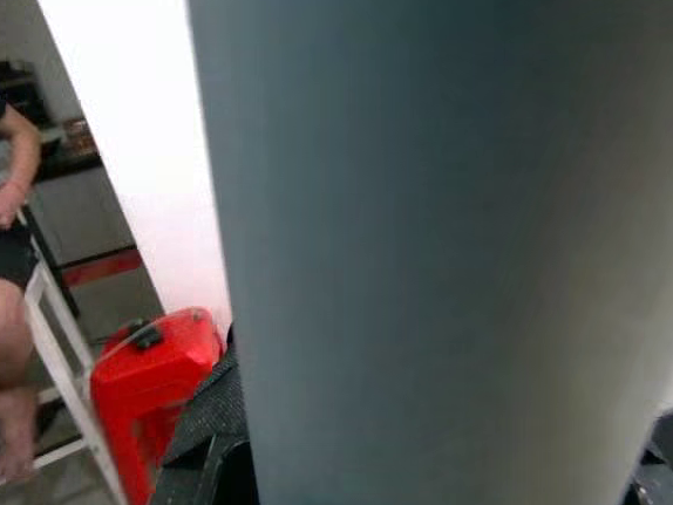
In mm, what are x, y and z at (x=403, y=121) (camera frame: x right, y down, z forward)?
(6, -11, 41)

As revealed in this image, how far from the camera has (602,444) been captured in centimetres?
5.6

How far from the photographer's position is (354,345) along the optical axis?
1.98 inches

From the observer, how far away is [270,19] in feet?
0.14

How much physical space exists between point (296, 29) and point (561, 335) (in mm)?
39

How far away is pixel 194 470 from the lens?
0.210 feet

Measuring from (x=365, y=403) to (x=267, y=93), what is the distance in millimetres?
34

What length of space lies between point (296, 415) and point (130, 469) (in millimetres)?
1099

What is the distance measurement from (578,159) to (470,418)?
0.03 metres

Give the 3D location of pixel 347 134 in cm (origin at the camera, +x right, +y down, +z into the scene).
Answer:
(0.1, -1.1, 4.2)

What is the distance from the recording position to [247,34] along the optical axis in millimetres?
43

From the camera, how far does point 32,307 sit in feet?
3.54

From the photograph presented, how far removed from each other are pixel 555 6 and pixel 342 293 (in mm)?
31

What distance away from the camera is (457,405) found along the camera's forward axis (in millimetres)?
51

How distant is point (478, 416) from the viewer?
5.2 centimetres

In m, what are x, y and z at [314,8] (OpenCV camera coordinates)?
(-0.002, -0.021, 0.039)

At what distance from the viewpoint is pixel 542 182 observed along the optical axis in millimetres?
41
